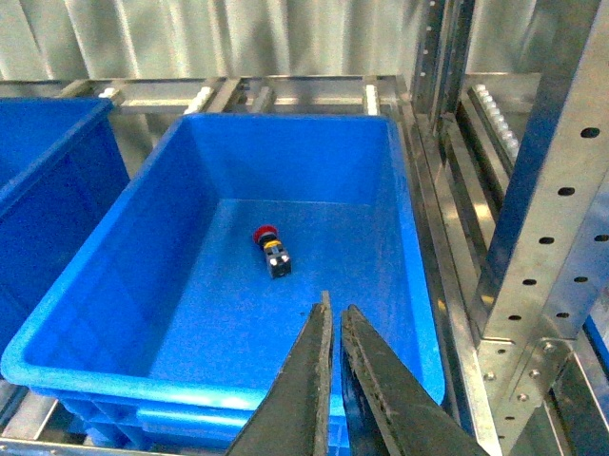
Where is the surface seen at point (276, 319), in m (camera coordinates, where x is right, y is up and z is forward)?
(-0.038, -0.117, 0.510)

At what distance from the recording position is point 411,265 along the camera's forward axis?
0.337 m

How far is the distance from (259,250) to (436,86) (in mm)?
626

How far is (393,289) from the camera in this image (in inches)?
15.40

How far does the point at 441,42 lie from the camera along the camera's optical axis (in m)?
0.873

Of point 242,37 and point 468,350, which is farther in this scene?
point 242,37

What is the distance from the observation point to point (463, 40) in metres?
0.842

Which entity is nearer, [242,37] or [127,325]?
[127,325]

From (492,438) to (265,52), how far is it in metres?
1.001

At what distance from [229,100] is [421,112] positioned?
18.99 inches

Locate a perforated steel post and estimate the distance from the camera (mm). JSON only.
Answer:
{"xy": [552, 218], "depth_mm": 297}

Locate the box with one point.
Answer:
(144, 257)

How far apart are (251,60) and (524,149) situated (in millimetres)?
896

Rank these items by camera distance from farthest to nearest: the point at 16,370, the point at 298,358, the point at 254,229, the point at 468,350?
the point at 254,229 → the point at 468,350 → the point at 16,370 → the point at 298,358

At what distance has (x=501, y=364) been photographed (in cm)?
42.6

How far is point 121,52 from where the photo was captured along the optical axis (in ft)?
3.341

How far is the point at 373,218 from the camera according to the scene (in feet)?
2.163

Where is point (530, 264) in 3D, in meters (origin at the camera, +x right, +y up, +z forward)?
(0.198, -0.028, 0.330)

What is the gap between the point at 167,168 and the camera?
552 mm
